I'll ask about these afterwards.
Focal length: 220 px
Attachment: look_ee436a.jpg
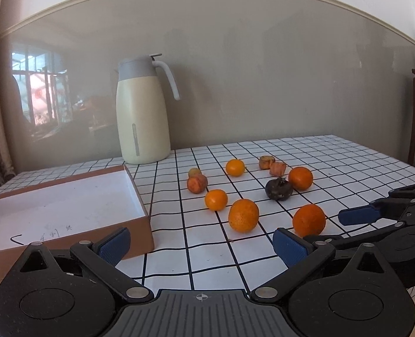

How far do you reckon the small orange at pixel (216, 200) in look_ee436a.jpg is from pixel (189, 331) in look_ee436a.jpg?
25.1 centimetres

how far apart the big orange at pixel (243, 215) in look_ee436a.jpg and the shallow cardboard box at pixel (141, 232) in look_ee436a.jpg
11.3 centimetres

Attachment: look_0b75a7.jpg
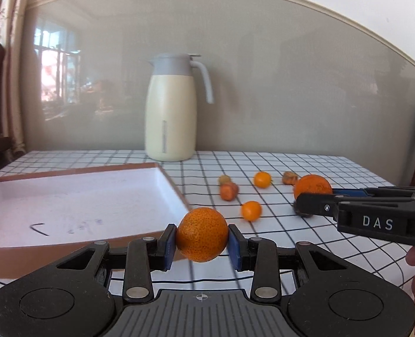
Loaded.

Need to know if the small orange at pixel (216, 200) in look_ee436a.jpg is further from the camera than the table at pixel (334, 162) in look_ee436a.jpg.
Nope

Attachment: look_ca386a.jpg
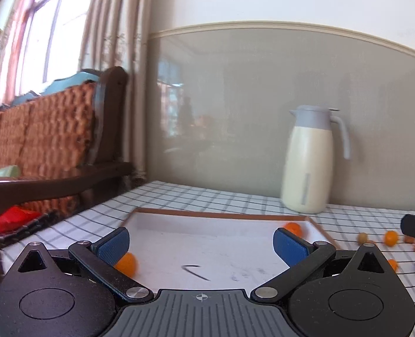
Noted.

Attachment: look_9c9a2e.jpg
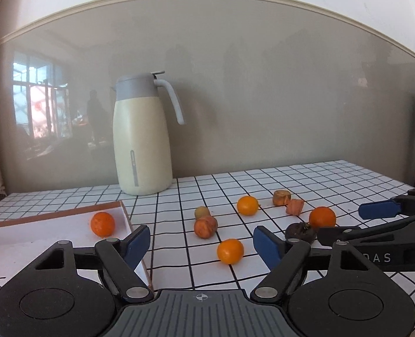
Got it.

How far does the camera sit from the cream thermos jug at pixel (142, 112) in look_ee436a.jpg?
49.2 centimetres

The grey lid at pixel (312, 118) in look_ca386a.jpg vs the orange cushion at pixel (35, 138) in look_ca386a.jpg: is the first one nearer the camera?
Yep

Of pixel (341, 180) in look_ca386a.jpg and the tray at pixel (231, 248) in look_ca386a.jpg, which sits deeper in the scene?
Pixel (341, 180) in look_ca386a.jpg

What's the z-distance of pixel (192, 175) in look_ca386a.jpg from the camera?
74.5 centimetres

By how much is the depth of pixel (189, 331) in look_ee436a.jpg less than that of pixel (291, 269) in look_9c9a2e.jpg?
2.9 centimetres

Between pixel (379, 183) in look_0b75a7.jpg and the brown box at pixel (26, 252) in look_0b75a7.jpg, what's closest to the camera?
The brown box at pixel (26, 252) in look_0b75a7.jpg

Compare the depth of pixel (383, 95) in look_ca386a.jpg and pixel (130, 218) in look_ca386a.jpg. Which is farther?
Pixel (383, 95) in look_ca386a.jpg

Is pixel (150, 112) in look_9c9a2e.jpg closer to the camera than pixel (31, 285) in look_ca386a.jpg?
Nope

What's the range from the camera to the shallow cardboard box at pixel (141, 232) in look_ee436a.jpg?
21.4 centimetres

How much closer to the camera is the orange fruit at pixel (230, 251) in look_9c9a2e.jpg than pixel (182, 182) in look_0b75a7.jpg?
19.9 centimetres

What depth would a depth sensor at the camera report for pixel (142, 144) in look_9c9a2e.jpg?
44.7 centimetres

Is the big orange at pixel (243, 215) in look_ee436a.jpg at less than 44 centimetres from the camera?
Yep

